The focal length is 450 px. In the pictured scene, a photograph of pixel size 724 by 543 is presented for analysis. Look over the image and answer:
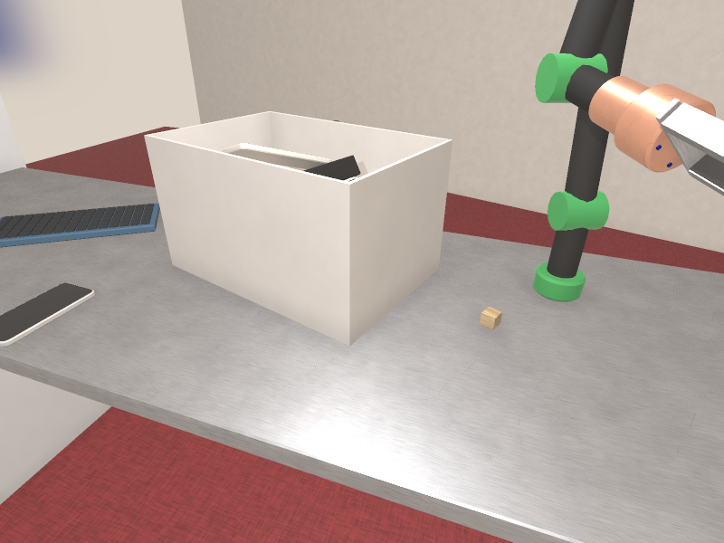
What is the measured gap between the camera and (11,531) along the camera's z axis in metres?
1.305

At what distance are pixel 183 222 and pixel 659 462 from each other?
26.84 inches

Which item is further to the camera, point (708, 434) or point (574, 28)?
point (574, 28)

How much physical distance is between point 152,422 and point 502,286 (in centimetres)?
147.5

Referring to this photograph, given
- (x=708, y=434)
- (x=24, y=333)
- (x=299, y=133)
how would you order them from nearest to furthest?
(x=708, y=434) → (x=24, y=333) → (x=299, y=133)

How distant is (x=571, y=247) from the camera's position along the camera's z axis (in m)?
0.658

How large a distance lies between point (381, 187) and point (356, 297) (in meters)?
0.139

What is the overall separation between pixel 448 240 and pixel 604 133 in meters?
0.345

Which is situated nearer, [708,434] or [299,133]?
[708,434]

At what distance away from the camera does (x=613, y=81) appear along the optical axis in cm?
47.6

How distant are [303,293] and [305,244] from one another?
0.247 feet

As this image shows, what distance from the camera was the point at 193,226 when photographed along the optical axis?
27.19 inches

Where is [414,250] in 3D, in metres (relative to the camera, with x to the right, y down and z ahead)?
(0.079, -0.032, 0.672)

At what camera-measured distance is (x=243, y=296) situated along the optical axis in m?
0.687

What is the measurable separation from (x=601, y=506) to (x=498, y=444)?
0.099 meters

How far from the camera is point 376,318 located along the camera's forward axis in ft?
2.072

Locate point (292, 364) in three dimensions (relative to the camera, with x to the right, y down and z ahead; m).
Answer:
(-0.086, 0.115, 0.557)

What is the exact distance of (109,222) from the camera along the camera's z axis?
899 millimetres

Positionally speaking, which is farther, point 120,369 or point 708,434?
point 120,369

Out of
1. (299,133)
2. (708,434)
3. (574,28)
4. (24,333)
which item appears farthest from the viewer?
(299,133)

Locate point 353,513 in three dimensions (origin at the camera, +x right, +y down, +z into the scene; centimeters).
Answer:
(-2.6, 73.8, 136.7)

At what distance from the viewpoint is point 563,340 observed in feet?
1.987

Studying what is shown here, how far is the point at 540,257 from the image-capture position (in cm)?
81.9
